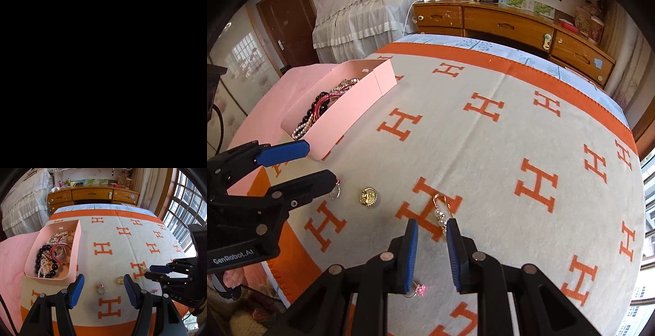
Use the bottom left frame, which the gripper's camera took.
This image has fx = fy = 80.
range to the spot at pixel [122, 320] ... 11.7 centimeters.
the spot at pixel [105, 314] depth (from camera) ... 12.6 centimeters.
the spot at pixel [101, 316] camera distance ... 12.3 centimeters.
